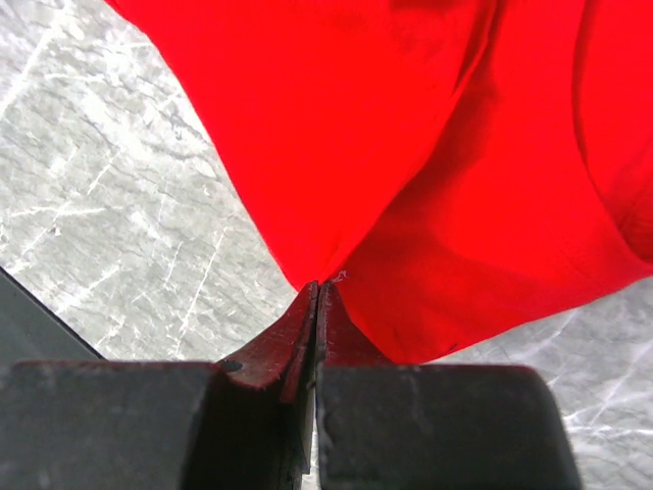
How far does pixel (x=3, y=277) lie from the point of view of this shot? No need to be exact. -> It's 318 mm away.
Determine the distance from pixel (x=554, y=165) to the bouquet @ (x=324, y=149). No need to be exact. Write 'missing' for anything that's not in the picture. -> missing
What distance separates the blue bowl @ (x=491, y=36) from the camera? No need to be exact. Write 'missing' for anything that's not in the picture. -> missing
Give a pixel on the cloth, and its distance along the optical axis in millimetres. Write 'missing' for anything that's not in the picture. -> (x=429, y=154), 167 mm
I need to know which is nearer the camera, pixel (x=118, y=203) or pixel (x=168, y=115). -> Going with pixel (x=168, y=115).
